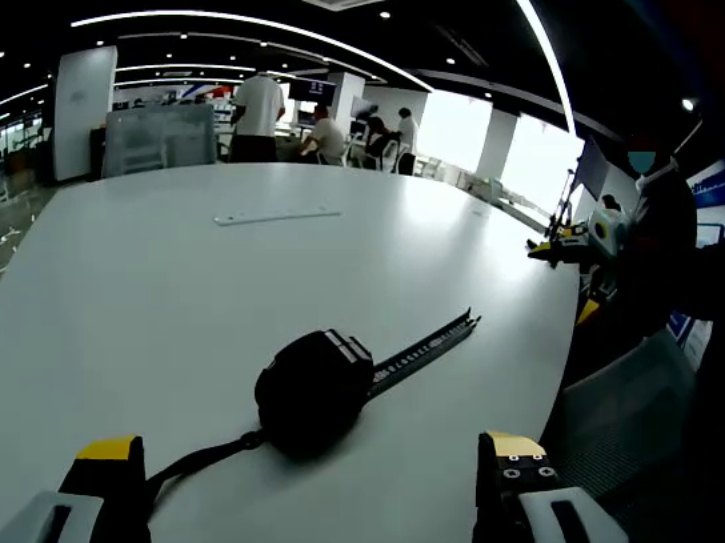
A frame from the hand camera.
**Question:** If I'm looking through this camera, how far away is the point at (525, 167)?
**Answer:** 4336mm

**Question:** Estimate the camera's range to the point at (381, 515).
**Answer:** 145mm

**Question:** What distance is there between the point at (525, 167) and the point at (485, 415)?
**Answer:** 5443mm

